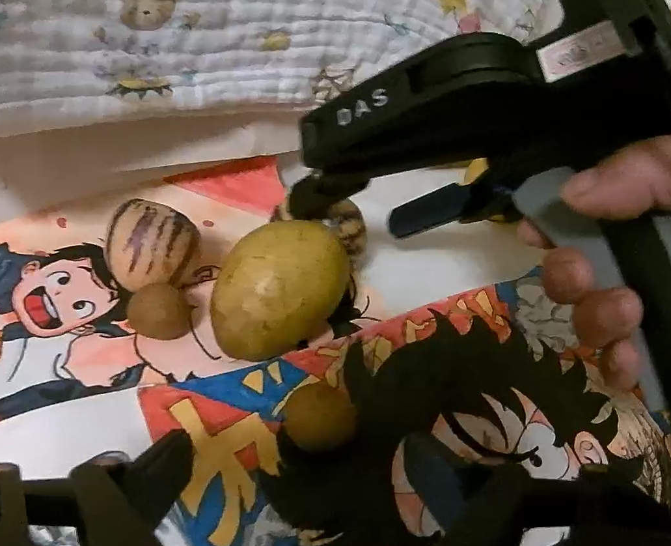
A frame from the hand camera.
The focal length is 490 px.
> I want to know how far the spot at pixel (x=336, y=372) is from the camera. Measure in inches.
Approx. 8.7 in.
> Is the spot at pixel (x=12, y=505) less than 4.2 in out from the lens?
Yes.
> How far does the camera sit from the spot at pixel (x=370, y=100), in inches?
Approx. 6.1 in.
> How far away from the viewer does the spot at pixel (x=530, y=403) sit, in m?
Approx. 0.220 m.
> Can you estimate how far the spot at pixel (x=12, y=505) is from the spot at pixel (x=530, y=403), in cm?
Approx. 22.1 cm.
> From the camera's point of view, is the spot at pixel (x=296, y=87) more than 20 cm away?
Yes.
